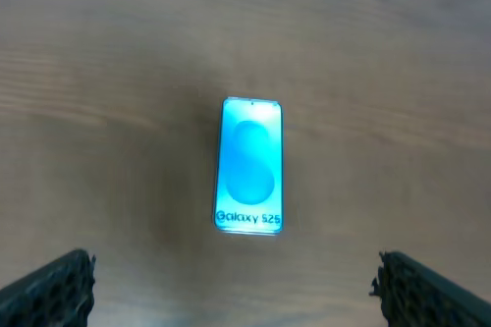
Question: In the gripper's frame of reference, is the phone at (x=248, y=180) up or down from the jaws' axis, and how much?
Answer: Down 94 millimeters.

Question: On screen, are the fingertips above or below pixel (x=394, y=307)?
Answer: Above.

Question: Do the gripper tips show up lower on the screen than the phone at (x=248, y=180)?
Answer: Yes.

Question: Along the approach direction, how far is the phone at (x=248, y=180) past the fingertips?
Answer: ~214 millimeters.

